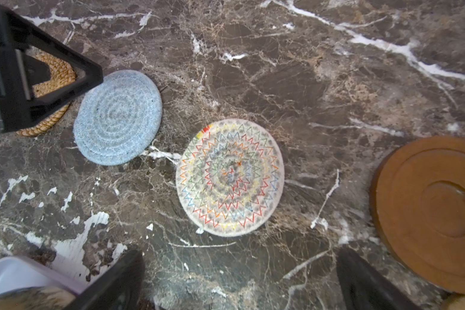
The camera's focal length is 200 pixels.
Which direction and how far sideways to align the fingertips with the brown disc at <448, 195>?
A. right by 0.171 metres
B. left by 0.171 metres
A
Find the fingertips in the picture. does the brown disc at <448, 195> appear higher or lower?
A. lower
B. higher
B
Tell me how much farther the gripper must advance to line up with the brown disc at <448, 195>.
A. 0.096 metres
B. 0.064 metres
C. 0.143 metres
B
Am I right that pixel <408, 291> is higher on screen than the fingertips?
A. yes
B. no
B
